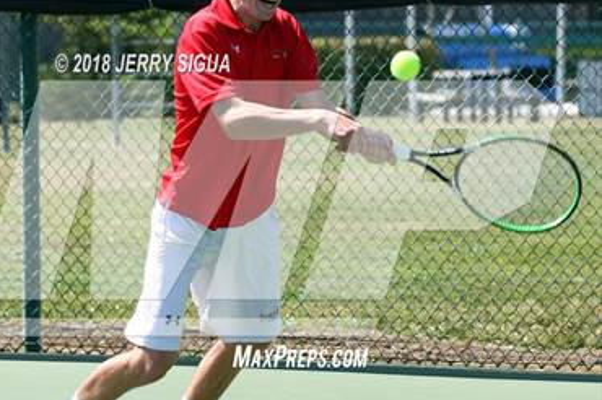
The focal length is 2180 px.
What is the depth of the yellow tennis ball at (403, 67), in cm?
889.8
